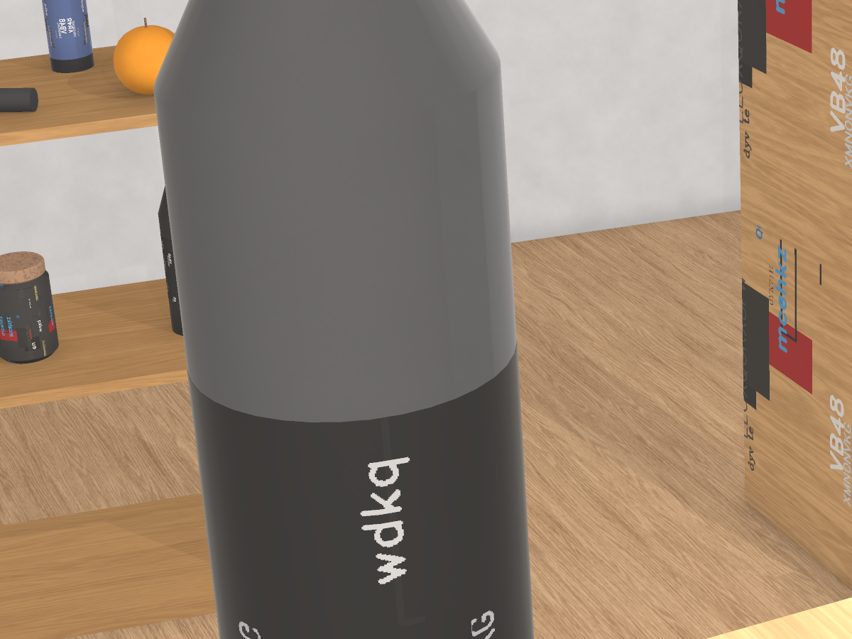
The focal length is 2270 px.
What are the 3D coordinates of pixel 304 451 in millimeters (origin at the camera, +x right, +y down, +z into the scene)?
(-30, 33, 570)

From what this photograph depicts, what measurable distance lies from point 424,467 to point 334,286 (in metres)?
0.056

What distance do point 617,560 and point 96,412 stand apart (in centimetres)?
82.8

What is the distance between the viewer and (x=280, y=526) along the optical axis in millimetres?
582

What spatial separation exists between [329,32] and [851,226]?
1.861 m

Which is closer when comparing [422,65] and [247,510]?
[422,65]

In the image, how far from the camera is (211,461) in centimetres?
59.3

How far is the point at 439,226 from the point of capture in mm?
554

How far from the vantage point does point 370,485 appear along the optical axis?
1.879 ft

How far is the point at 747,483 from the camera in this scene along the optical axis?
2691mm

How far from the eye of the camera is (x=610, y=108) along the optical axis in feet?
11.463

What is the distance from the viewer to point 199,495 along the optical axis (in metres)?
2.796

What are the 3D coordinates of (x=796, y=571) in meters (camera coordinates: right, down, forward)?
(0.417, 0.283, 2.555)

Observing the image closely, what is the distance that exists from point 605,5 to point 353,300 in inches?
115.31

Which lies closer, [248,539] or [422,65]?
[422,65]

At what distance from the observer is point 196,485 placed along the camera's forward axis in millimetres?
2850

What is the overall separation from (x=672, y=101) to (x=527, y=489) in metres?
0.948

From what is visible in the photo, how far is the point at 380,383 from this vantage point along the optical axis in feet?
1.845

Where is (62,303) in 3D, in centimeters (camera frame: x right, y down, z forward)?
(-42.2, -1.9, 263.6)

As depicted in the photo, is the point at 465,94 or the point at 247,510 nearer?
the point at 465,94
